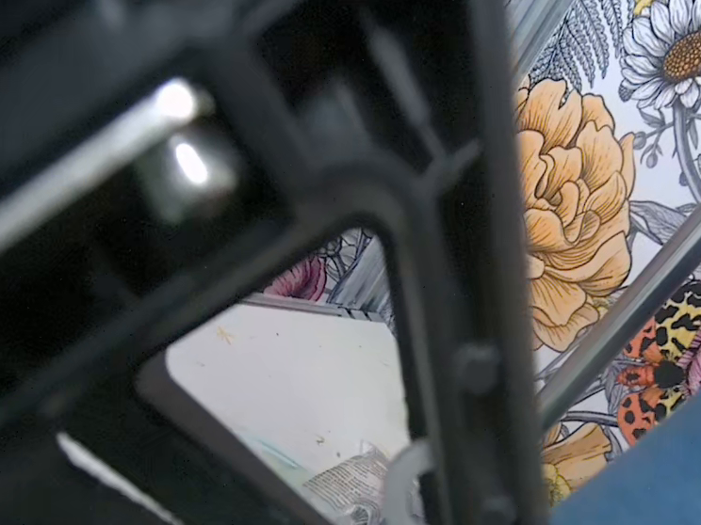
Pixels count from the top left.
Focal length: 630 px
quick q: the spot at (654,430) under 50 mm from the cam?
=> no
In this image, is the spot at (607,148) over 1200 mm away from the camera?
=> no
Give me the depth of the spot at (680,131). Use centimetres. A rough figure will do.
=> 59
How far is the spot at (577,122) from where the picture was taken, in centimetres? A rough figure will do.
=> 68
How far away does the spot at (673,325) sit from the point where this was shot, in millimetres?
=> 560
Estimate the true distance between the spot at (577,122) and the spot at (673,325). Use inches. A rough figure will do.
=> 9
